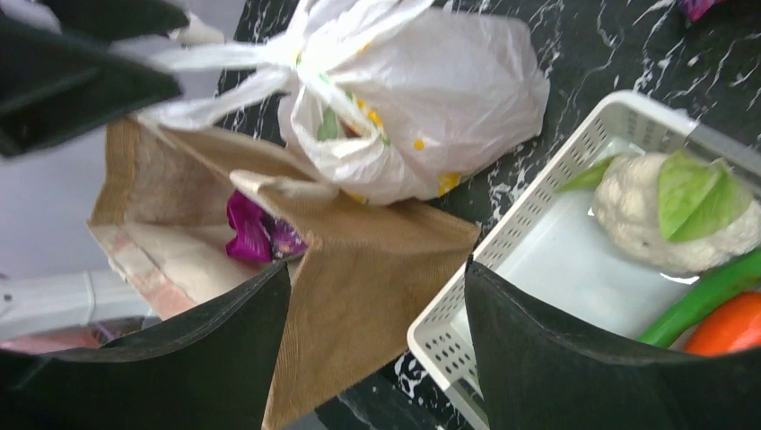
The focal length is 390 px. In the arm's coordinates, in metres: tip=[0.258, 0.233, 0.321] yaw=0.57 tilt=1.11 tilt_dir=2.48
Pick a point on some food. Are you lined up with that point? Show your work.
Food: pixel (736, 277)
Spot straight below the gripper: (540, 269)
Offset right in the image ≈ 0.141 m
Offset up in the image ≈ -0.007 m
Image right, in the arm's axes = (cos(yaw), sin(yaw)) = (cos(0.57), sin(0.57)) = (0.842, 0.540)
Image up, in the arm's axes = (-sin(yaw), cos(yaw)) = (-0.540, 0.842)
Move = offset right × image right + offset up × image up = 0.141 × (0.842, 0.540) + (-0.007) × (-0.540, 0.842) = (0.123, 0.070) m
Target = tip + move = (0.258, 0.233) + (0.123, 0.070) = (0.381, 0.303) m
Distance to move = √(0.123² + 0.070²) = 0.142 m
Lined up (within 0.02 m)? 0.142 ≥ 0.02, so no
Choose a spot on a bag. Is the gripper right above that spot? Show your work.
Bag: pixel (387, 253)
Spot straight below the gripper: (540, 269)
Offset right in the image ≈ -0.077 m
Offset up in the image ≈ 0.013 m
Image right, in the arm's axes = (cos(yaw), sin(yaw)) = (cos(0.57), sin(0.57)) = (0.842, 0.540)
Image up, in the arm's axes = (-sin(yaw), cos(yaw)) = (-0.540, 0.842)
Move = offset right × image right + offset up × image up = -0.077 × (0.842, 0.540) + 0.013 × (-0.540, 0.842) = (-0.072, -0.031) m
Target = tip + move = (0.258, 0.233) + (-0.072, -0.031) = (0.186, 0.202) m
Distance to move = √((-0.072)² + (-0.031)²) = 0.078 m
Lined up (within 0.02 m)? 0.078 ≥ 0.02, so no
